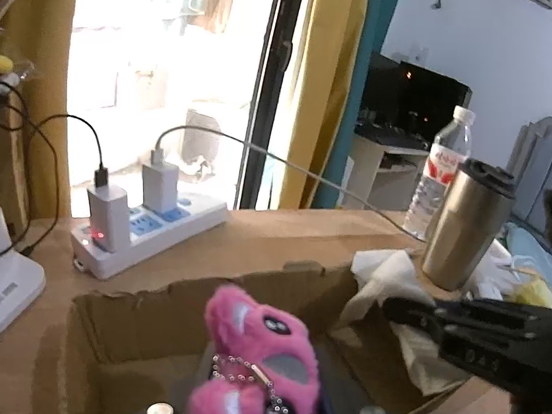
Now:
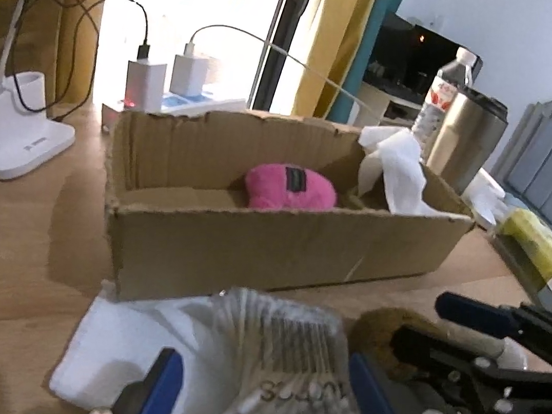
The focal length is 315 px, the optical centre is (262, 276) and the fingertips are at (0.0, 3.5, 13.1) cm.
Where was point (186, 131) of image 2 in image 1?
[150, 306]
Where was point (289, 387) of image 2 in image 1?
out of view
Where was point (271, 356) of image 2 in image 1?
out of view
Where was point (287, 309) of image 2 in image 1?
out of view
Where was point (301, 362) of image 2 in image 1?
out of view
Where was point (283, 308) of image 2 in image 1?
out of view
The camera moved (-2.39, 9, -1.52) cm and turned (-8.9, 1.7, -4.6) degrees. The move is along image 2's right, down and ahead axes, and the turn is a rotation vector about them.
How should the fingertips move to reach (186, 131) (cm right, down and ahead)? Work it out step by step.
In image 1: (150, 306)
Lens distortion: too large to triangulate
Depth by eye: about 21.0 cm
Right of the camera: about -5.6 cm
Down from the camera: about -10.7 cm
Offset = (right, down, depth) - fingertips = (-5.6, -10.7, 21.0) - (0.0, 3.5, 13.1) = (-5.6, -14.2, 7.9) cm
Between the fingers? no
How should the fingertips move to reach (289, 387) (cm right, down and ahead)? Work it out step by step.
In image 1: out of view, so can't triangulate
Depth by eye: about 12.1 cm
Right of the camera: about 1.1 cm
Down from the camera: about 4.5 cm
Offset = (right, down, depth) - fingertips = (1.1, 4.5, 12.1) - (0.0, 3.5, 13.1) = (1.1, 1.0, -1.0) cm
Between the fingers? yes
